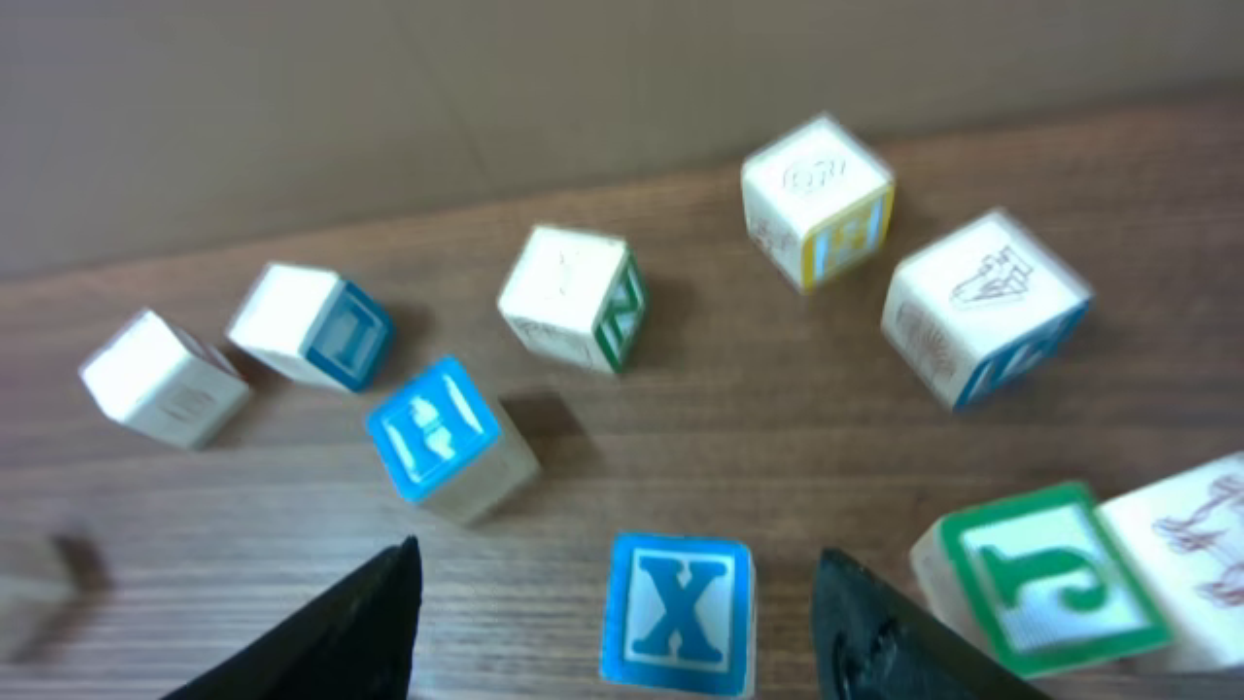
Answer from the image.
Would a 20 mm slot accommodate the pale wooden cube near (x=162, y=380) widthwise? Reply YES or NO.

NO.

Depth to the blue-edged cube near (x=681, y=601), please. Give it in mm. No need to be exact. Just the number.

129

